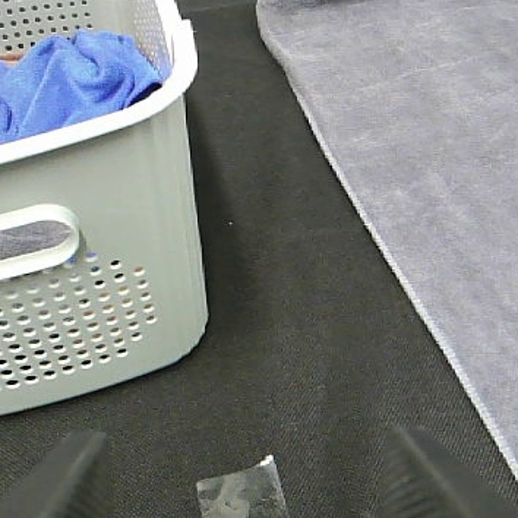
**Say whether the grey cloth @ (46,234) is left of the gripper.
[A] Yes
[B] No**
A

**If we only count the gripper's forward direction, how far is the grey cloth @ (46,234) from the fingertips?
[A] 22 centimeters
[B] 14 centimeters**
A

